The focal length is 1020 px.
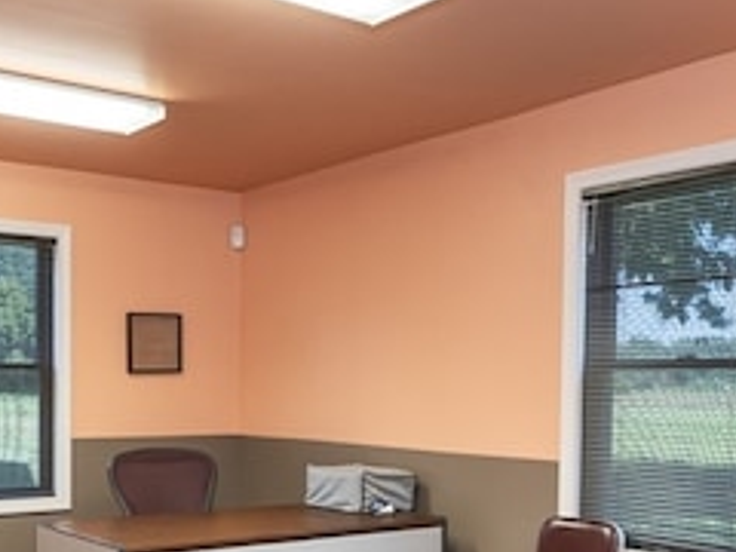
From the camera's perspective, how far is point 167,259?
582cm

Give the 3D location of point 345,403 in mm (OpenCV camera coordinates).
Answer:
(-128, 664, 5239)

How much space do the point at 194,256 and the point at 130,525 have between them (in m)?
2.29

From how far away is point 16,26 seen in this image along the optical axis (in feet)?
10.9

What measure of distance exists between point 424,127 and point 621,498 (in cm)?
181

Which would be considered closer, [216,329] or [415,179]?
[415,179]

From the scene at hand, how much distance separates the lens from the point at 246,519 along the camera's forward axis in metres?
4.17

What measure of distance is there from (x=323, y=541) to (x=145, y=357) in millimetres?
2087

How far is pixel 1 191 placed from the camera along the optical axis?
17.1ft

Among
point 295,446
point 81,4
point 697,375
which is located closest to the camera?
point 81,4

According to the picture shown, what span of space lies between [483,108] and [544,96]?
0.89ft

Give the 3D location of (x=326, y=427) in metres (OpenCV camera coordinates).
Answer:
(-0.23, 0.81, 5.36)

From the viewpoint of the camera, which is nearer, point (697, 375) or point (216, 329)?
point (697, 375)

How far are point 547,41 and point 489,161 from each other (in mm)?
1024

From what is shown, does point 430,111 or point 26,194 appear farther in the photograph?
point 26,194

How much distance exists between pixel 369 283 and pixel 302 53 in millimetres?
1703

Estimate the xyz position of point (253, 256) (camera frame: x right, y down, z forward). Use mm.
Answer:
(-692, -105, 6053)

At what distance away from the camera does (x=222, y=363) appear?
6005 millimetres

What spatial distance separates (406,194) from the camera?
498 centimetres

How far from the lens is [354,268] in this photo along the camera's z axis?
5250mm

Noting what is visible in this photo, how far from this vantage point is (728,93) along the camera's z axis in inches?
148

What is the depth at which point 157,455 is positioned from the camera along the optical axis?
15.2 feet

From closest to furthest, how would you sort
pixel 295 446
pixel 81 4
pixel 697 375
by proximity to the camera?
pixel 81 4 < pixel 697 375 < pixel 295 446
